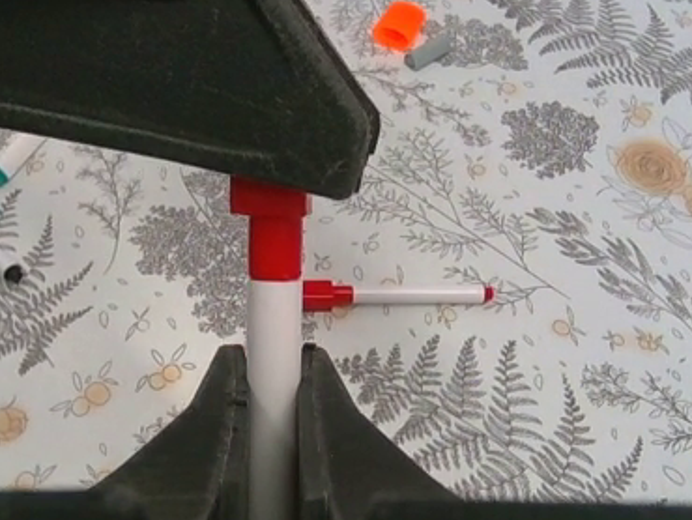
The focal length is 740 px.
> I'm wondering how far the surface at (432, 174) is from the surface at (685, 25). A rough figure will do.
22 cm
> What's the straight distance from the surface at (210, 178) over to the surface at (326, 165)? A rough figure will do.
33 cm
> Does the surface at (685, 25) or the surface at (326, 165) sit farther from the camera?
The surface at (685, 25)
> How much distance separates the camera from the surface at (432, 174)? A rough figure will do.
43 cm
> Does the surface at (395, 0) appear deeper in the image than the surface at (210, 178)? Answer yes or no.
Yes
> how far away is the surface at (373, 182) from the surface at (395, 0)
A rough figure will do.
15 cm
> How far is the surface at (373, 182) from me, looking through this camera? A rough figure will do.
42 cm
